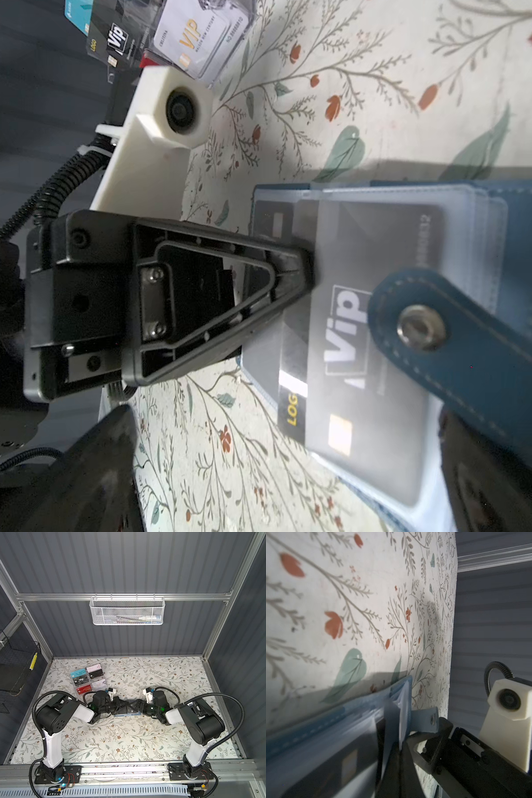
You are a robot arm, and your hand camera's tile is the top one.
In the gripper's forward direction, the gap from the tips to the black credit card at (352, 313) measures 2.8 centimeters.
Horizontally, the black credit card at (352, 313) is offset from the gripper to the right.
